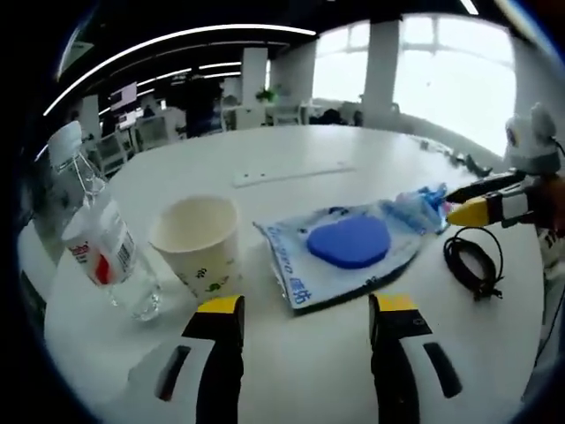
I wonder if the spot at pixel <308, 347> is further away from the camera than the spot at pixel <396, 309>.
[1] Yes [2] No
1

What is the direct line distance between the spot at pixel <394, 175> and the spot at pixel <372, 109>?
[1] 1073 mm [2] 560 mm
1

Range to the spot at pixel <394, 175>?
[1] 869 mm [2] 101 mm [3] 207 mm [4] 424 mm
4

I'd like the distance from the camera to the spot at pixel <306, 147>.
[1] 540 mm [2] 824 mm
1

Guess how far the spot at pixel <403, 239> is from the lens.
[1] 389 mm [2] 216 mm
2

